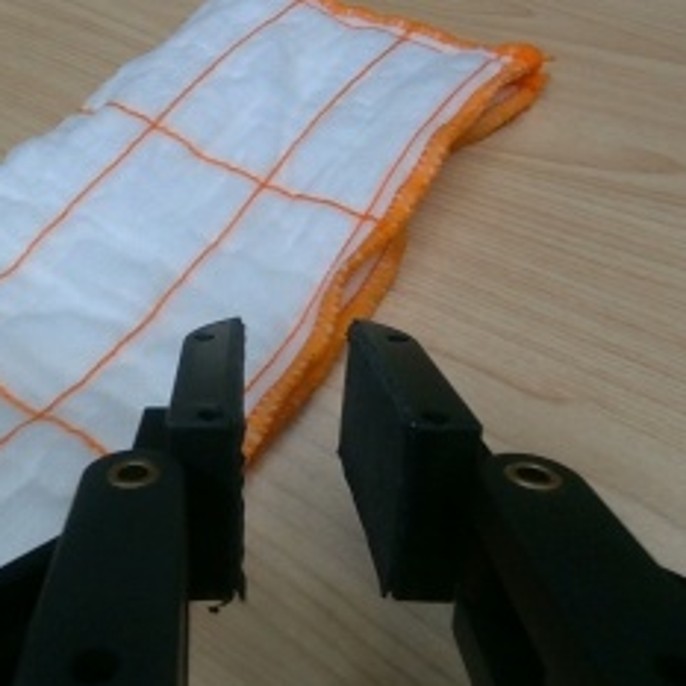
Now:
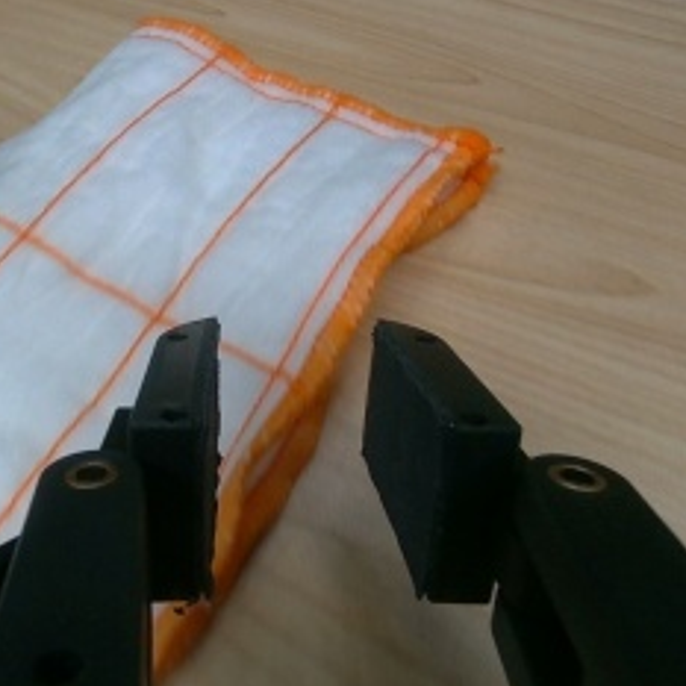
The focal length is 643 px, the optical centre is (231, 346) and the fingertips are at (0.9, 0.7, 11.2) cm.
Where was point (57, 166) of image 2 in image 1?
[178, 74]
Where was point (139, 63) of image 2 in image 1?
out of view
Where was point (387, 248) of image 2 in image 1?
[454, 126]
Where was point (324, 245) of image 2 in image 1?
[402, 125]
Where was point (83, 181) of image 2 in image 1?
[200, 85]
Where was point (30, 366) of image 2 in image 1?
[164, 217]
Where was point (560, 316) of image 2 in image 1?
[602, 189]
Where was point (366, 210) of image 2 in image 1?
[436, 101]
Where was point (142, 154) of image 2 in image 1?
[247, 66]
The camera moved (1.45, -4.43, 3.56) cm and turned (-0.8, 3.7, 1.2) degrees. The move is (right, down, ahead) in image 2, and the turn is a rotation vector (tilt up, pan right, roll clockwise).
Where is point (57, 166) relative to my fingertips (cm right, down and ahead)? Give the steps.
Same point in image 1: (178, 74)
Lens distortion: small
With the camera's turn undone = (178, 74) rotated by (0.8, -3.7, -1.2) degrees = (130, 63)
Shift in y = 63 - 166 = -103 px
Pixels from centre = 63 - 346 = -283 px
Depth = (focal length × move down - pixels from centre × move ahead) / shift = (643 × (-4.43) - (-283) × 3.56) / (-103) = (-2848.49 - (-1007.48)) / (-103) = -1841.01 / (-103) = 17.9 cm
Right of the camera = (x - centre x) × depth / focal length = (57 - 231) × 17.9 / 643 = -4.8 cm
Down from the camera = (y - centre y) × depth / focal length = (166 - 346) × 17.9 / 643 = -5.0 cm
Offset = (right, down, depth) - fingertips = (-4.8, -5.0, 17.9) - (0.9, 0.7, 11.2) = (-5.7, -5.7, 6.7) cm
Between the fingers? no
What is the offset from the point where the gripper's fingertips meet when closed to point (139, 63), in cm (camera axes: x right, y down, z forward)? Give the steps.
Same point in image 1: out of view, so can't triangulate
Depth ≈ 20.2 cm
Right of the camera = (x - centre x) × depth / focal length = (139 - 231) × 20.2 / 643 = -2.9 cm
Down from the camera = (y - centre y) × depth / focal length = (63 - 346) × 20.2 / 643 = -8.9 cm
Offset = (right, down, depth) - fingertips = (-2.9, -8.9, 20.2) - (0.9, 0.7, 11.2) = (-3.8, -9.6, 9.0) cm
Between the fingers? no
